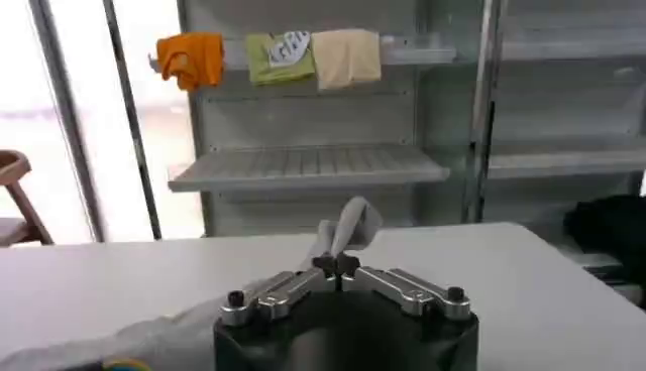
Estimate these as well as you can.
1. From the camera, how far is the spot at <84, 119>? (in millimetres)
1611 mm
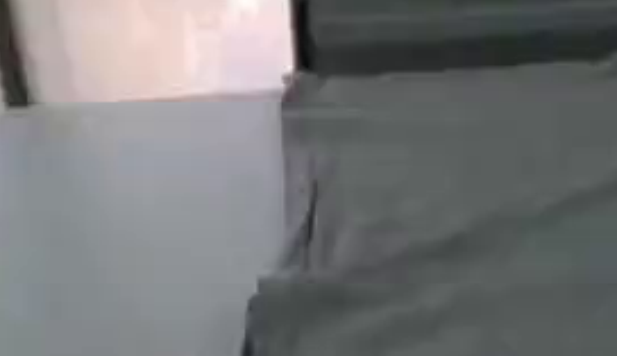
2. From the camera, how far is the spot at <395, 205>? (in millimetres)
418 mm
